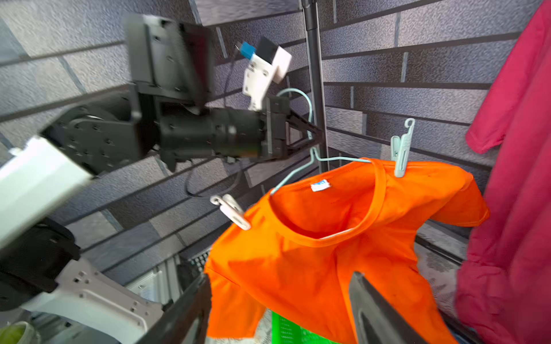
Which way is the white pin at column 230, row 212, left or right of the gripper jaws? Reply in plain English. The white pin at column 230, row 212 lies to the gripper's left.
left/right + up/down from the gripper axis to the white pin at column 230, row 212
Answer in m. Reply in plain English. The alignment correction needed for the white pin at column 230, row 212 in the gripper's own frame is 0.072 metres left and 0.089 metres down.
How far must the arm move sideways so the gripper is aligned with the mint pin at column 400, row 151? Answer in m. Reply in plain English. The left-right offset of the mint pin at column 400, row 151 with respect to the end effector is 0.180 metres right.
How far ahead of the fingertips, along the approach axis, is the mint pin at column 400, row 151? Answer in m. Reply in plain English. Looking down the gripper's axis, the fingertips are behind the mint pin at column 400, row 151 by 0.210 metres.
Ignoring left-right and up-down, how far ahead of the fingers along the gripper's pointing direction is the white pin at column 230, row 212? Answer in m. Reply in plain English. Measured along the approach axis, the fingertips are short of the white pin at column 230, row 212 by 0.170 metres.
